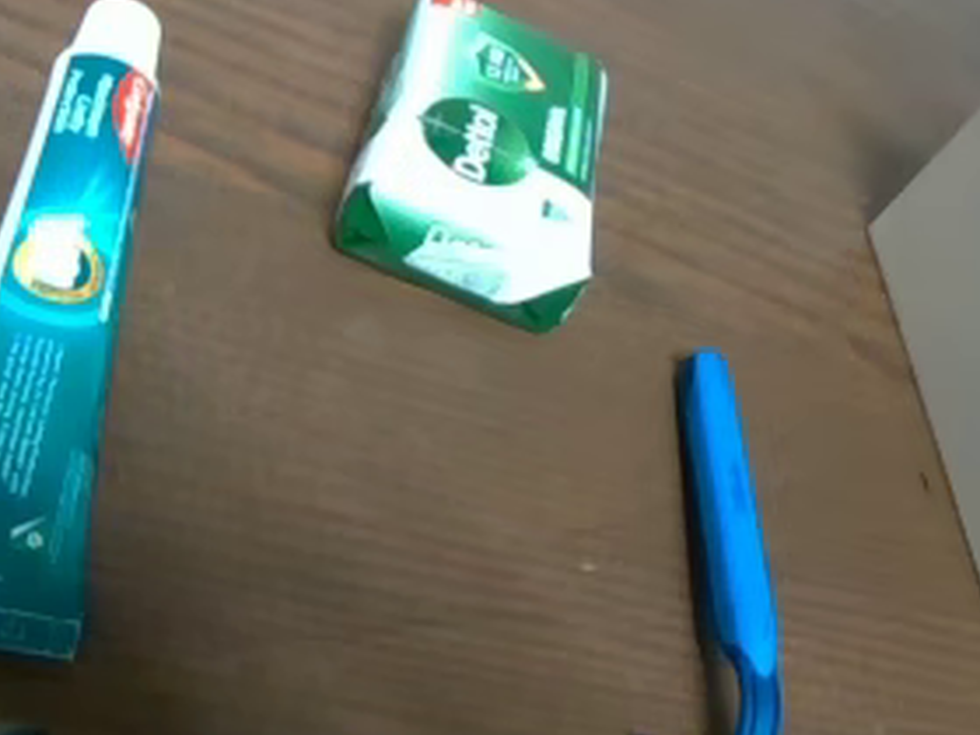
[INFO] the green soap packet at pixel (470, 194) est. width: 5.5 cm
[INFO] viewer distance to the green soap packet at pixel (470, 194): 25.5 cm
